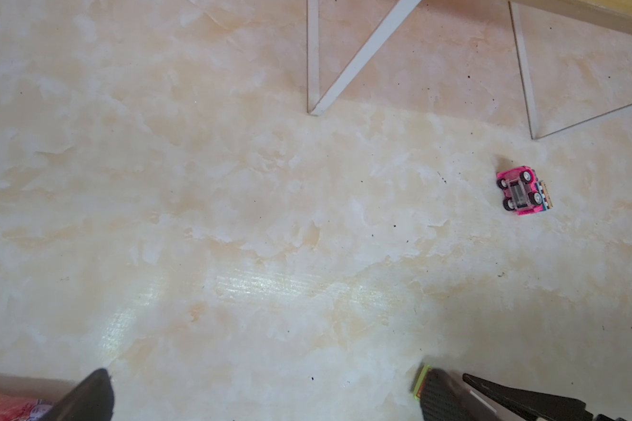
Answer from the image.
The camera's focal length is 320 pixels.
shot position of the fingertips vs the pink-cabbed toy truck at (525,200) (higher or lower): lower
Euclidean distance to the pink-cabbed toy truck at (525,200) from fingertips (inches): 14.1
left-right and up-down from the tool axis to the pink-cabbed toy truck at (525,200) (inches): right by 10.4, down by 2.4
